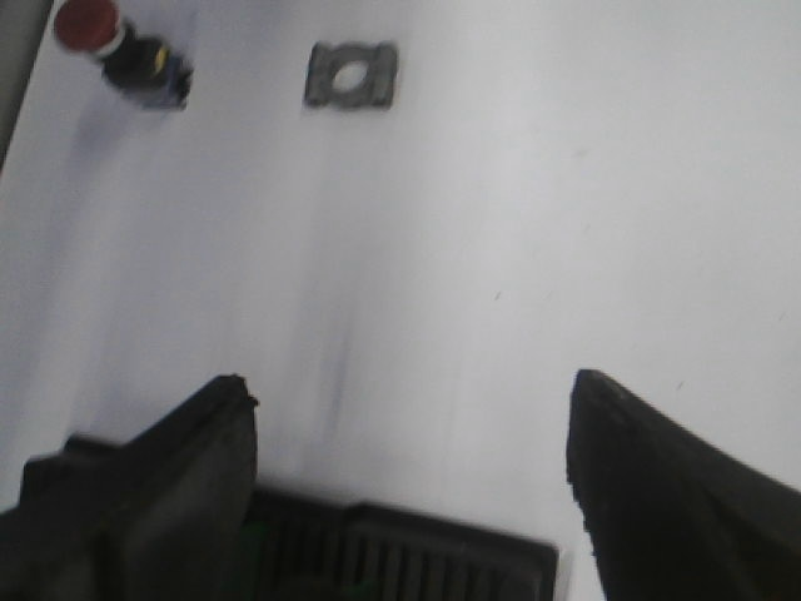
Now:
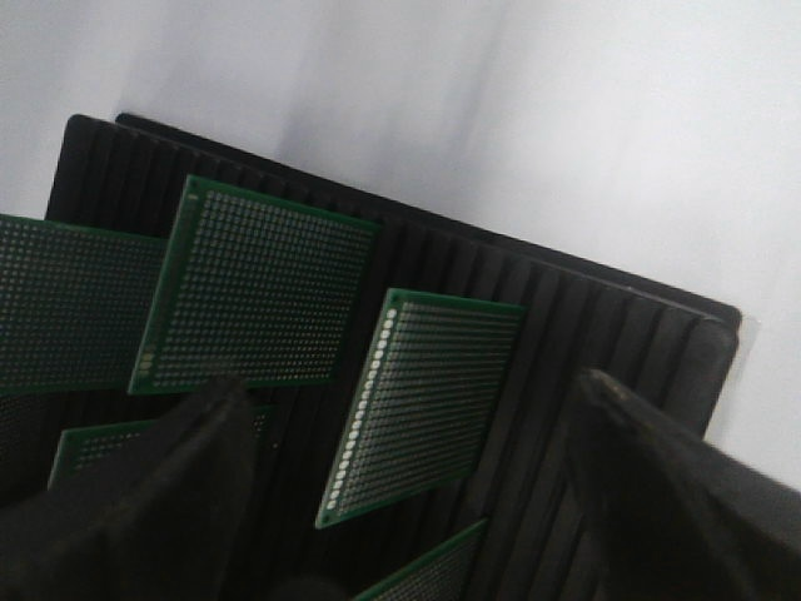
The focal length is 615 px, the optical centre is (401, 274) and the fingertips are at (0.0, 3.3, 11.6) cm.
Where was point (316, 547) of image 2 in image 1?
out of view
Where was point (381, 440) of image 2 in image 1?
out of view
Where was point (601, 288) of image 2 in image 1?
[432, 555]
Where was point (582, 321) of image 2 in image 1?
[422, 587]
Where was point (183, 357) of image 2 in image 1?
out of view
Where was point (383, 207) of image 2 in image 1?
[268, 505]
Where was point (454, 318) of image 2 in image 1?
out of view
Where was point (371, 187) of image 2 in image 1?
[263, 483]
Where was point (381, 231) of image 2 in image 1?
[266, 531]
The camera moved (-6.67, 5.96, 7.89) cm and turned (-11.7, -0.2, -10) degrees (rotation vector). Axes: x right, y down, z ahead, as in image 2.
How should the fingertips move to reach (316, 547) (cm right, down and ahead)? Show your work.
Same point in image 1: out of view, so can't triangulate
Depth by eye: about 21.9 cm
Right of the camera = (x - centre x) * depth / focal length = (316 - 401) * 21.9 / 615 = -3.0 cm
Down from the camera = (y - centre y) * depth / focal length = (547 - 274) * 21.9 / 615 = 9.7 cm
Offset = (right, down, depth) - fingertips = (-3.0, 9.7, 21.9) - (0.0, 3.3, 11.6) = (-3.0, 6.4, 10.3) cm
Would closing now pinch that exact spot? no
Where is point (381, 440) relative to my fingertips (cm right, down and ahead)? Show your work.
Same point in image 1: out of view, so can't triangulate
Depth by eye: about 15.7 cm
Right of the camera = (x - centre x) * depth / focal length = (381 - 401) * 15.7 / 615 = -0.5 cm
Down from the camera = (y - centre y) * depth / focal length = (440 - 274) * 15.7 / 615 = 4.2 cm
Offset = (right, down, depth) - fingertips = (-0.5, 4.2, 15.7) - (0.0, 3.3, 11.6) = (-0.5, 0.9, 4.1) cm
Would closing now pinch that exact spot? no
